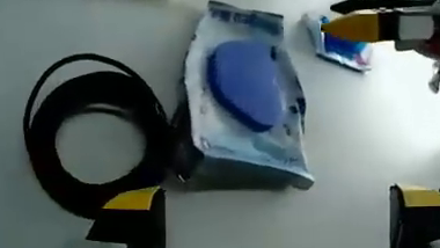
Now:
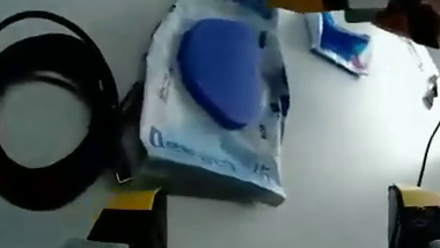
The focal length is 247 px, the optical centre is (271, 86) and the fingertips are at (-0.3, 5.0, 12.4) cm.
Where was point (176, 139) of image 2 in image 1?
[220, 143]
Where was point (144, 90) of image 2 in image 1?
[188, 108]
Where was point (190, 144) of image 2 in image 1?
[231, 146]
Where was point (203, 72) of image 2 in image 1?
[230, 88]
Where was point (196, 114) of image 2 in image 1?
[231, 122]
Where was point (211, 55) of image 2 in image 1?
[234, 72]
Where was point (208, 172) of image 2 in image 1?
[250, 165]
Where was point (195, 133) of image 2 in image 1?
[233, 137]
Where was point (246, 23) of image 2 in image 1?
[258, 41]
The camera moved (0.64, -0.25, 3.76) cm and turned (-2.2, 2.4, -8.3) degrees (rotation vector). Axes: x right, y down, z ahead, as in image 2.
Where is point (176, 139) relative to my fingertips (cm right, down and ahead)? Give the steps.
Match in image 1: (220, 143)
Lens distortion: too large to triangulate
Depth by eye ~ 13.4 cm
Right of the camera ~ -5.5 cm
Down from the camera ~ 3.1 cm
From the fingertips = (right, down, depth) - fingertips = (-5.5, 3.1, 13.4) - (-0.3, 5.0, 12.4) = (-5.2, -1.9, 1.0) cm
Between the fingers? no
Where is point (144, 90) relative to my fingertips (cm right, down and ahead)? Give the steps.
Match in image 1: (188, 108)
Lens distortion: too large to triangulate
Depth by eye ~ 13.0 cm
Right of the camera ~ -7.4 cm
Down from the camera ~ 0.3 cm
From the fingertips = (right, down, depth) - fingertips = (-7.4, 0.3, 13.0) - (-0.3, 5.0, 12.4) = (-7.1, -4.7, 0.6) cm
Between the fingers? no
